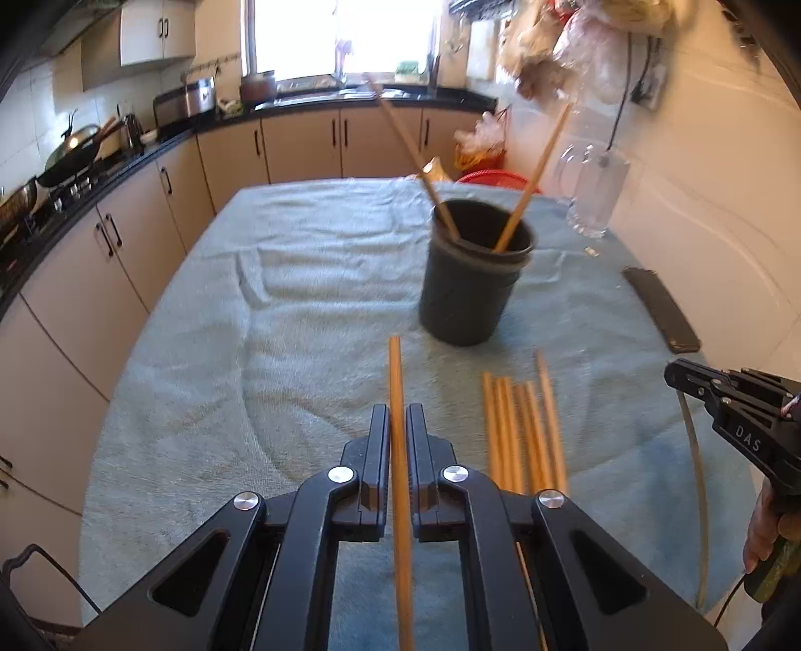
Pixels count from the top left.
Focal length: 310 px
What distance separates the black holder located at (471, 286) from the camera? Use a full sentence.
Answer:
Measured from the camera, the black holder located at (471, 286) is 21.1 centimeters away.
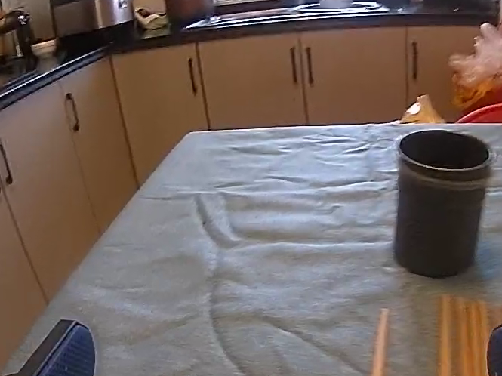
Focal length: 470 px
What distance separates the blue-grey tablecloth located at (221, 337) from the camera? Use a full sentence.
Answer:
Measured from the camera, the blue-grey tablecloth located at (221, 337) is 32.6 centimeters away.
